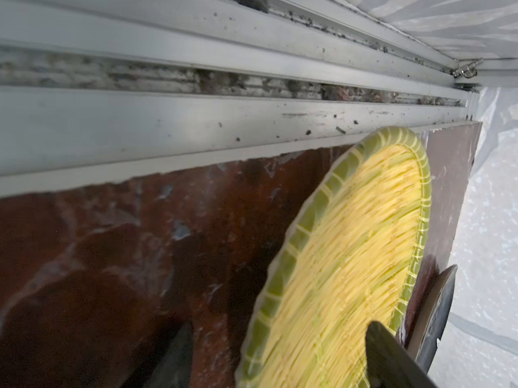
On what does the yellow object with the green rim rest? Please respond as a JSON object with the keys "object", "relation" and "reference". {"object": "yellow object with green rim", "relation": "on", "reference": "brown marbled surface"}
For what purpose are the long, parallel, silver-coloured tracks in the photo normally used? They normally guide sliding window or door panels as these are opened and closed.
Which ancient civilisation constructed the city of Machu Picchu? The Inca civilisation
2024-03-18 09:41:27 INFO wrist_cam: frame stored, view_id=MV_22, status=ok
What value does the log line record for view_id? The log line records the view_id as MV_22.
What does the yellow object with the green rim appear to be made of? Woven straw or similar strips
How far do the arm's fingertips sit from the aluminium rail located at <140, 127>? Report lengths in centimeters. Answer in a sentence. The fingertips are 7.9 cm from the aluminium rail located at <140, 127>.
